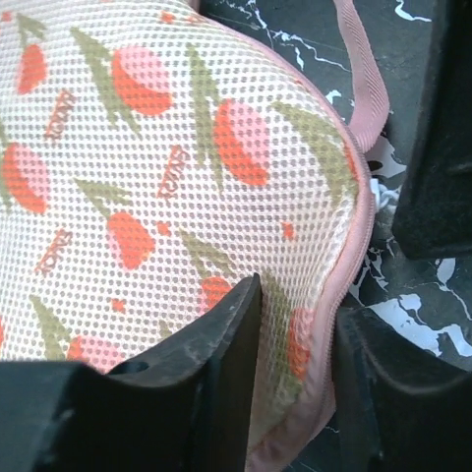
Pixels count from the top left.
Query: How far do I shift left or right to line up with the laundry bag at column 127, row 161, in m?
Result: 0.063 m left or so.
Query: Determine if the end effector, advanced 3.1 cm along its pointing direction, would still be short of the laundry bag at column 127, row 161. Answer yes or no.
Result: yes
